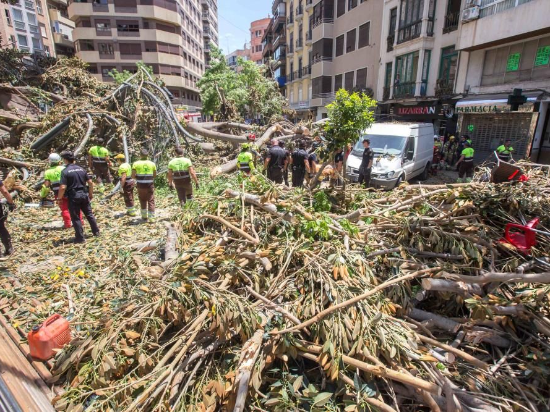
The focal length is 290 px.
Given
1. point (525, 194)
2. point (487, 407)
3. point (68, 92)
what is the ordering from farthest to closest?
point (68, 92) → point (525, 194) → point (487, 407)

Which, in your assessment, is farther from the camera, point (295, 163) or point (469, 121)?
point (469, 121)

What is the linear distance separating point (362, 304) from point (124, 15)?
46.8 meters

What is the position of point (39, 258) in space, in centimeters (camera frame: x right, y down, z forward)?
(-411, 92, 528)

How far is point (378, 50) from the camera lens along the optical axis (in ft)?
68.7

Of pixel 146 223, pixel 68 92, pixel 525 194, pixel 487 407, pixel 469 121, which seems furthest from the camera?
pixel 469 121

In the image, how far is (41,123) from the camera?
9862 mm

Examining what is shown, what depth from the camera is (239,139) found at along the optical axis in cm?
1162

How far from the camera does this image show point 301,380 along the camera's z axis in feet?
7.45

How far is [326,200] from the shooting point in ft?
14.6

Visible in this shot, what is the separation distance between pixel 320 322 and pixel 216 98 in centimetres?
2275

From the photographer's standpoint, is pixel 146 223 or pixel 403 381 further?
pixel 146 223

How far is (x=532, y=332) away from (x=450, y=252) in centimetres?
97

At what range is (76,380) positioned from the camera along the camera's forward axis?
2.50 metres

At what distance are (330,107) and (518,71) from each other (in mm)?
12944

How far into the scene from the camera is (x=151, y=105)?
35.6 feet

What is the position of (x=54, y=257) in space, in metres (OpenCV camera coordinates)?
(-3.91, 0.91, 5.34)

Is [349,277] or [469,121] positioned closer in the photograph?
[349,277]

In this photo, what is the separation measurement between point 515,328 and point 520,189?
61.1 inches

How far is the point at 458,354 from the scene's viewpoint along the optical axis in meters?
2.33

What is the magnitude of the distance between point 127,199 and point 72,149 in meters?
4.25

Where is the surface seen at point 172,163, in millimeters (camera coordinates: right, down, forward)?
(-2374, -976, 6872)

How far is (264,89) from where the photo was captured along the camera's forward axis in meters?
22.6
